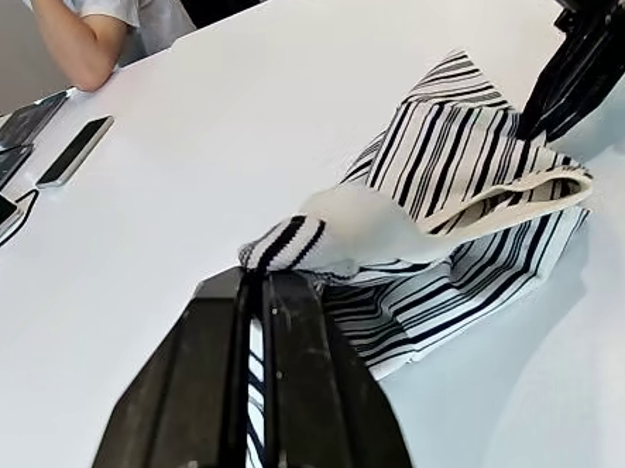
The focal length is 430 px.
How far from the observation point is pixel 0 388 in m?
0.359

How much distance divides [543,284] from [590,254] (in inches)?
1.09

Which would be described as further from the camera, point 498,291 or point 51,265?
point 51,265

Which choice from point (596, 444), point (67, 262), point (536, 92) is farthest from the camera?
point (67, 262)

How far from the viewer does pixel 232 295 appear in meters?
0.075

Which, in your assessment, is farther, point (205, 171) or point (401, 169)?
point (205, 171)

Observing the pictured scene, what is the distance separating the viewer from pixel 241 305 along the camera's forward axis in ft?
0.241

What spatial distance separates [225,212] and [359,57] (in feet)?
0.758

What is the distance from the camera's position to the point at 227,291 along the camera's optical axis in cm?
7.7

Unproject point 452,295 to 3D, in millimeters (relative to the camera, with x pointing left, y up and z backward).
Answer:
(-75, -34, -239)

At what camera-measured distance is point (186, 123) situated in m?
0.562

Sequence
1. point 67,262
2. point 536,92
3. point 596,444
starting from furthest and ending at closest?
1. point 67,262
2. point 536,92
3. point 596,444

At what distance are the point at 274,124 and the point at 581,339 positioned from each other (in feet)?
1.138

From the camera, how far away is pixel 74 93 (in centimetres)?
91.7

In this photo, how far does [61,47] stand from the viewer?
0.799 m

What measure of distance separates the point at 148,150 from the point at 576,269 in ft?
1.637

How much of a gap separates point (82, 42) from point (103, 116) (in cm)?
19.9

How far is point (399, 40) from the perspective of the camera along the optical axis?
1.535 feet

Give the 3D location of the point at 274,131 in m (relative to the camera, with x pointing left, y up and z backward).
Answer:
(0.041, 0.107, -0.454)

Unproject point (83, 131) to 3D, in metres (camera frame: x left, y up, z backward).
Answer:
(0.389, 0.175, -0.705)

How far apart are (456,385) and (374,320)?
0.171ft

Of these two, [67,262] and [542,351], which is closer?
[542,351]

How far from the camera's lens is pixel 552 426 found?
192mm
